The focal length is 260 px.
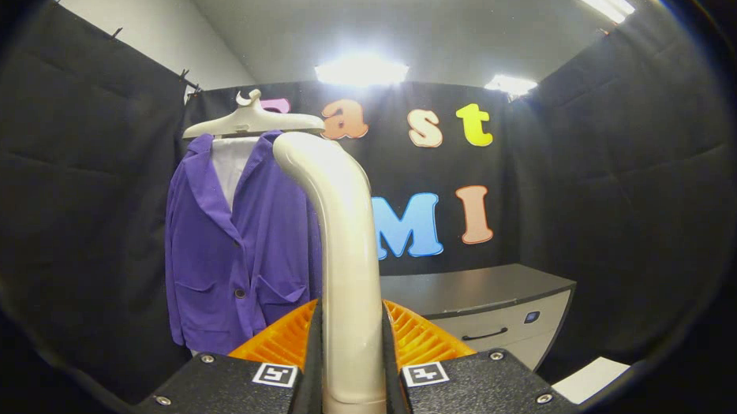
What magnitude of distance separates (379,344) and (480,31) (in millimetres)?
3295

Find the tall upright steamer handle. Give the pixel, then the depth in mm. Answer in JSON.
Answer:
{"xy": [343, 250], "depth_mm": 128}

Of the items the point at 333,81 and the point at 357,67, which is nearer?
the point at 333,81

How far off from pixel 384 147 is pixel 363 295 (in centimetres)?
107.6

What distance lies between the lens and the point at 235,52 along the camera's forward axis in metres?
2.501

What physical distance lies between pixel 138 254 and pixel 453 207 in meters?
1.351

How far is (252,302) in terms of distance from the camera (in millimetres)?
426

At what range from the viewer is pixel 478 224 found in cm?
109.7

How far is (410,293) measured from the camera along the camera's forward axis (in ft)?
1.893

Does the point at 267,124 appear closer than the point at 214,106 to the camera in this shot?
Yes

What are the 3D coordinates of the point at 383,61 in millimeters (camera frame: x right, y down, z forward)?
(235, -2182, 2886)

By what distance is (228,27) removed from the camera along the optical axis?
77.47 inches

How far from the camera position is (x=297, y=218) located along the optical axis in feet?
1.628

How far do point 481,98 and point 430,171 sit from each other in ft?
1.961

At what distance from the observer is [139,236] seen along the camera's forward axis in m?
0.728

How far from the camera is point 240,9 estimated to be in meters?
1.715

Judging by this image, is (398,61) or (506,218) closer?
(506,218)

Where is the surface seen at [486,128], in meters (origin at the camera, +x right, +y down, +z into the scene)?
(0.609, -0.443, 1.168)
